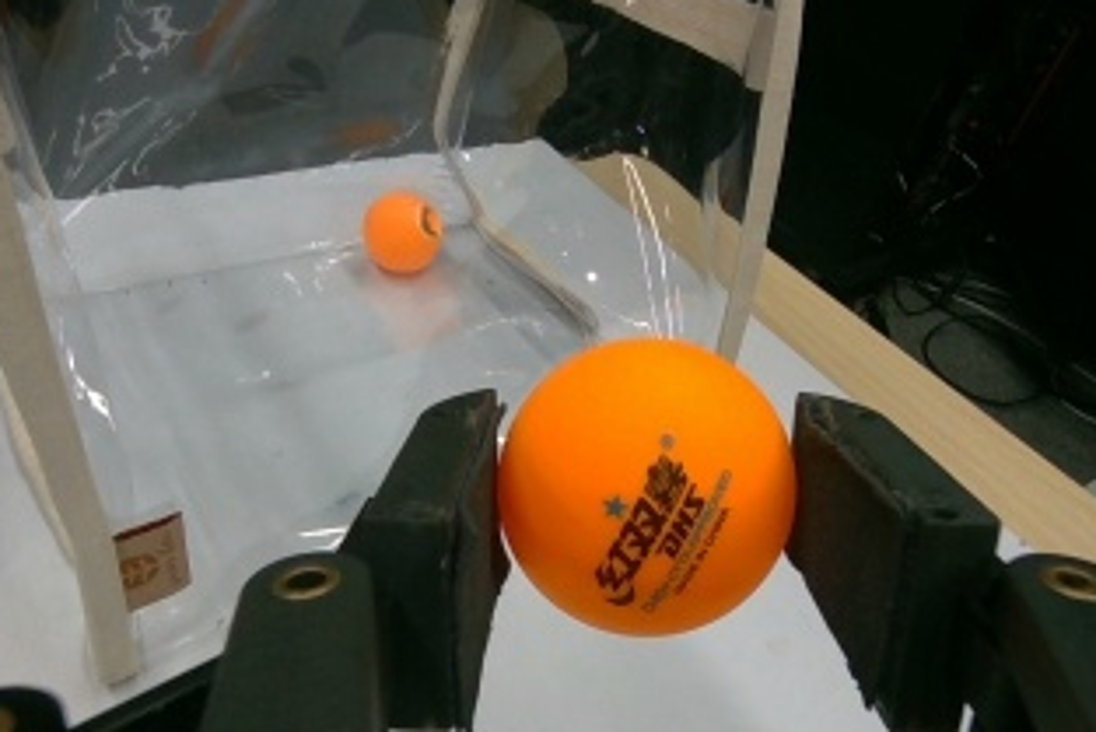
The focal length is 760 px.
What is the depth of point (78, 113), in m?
0.309
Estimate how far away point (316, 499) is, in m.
0.287
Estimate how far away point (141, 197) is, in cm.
40.1
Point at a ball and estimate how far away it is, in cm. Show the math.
Location: (400, 222)
Opposite edges: (365, 232), (442, 232)
Size in the image = 442 − 365 = 77 px
Physical size ≈ 3.8 cm
Distance = focal length × physical size ÷ size in the image = 760 × 3.8 ÷ 77 = 37.5 cm
